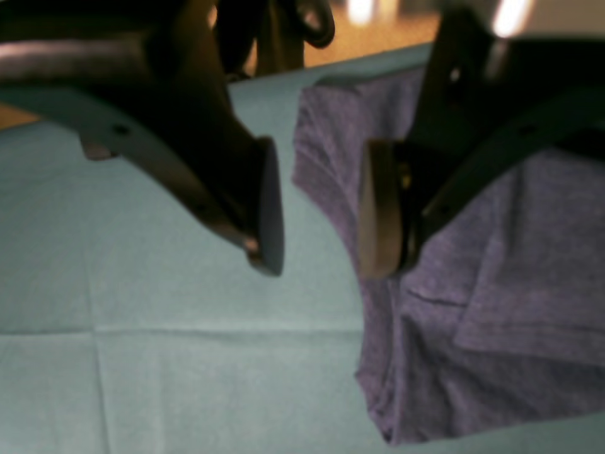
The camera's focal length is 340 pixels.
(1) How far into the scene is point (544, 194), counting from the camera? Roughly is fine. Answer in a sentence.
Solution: Along the camera's viewing axis, point (544, 194) is 15 cm out.
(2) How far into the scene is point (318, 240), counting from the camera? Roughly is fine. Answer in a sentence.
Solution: Along the camera's viewing axis, point (318, 240) is 24 cm out.
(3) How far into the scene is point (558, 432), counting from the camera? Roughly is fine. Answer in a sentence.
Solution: Along the camera's viewing axis, point (558, 432) is 20 cm out.
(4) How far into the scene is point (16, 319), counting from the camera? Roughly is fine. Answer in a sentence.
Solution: Along the camera's viewing axis, point (16, 319) is 33 cm out.
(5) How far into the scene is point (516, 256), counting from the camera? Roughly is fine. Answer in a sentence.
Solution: Along the camera's viewing axis, point (516, 256) is 15 cm out.
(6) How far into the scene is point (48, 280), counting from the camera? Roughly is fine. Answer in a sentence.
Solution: Along the camera's viewing axis, point (48, 280) is 32 cm out.
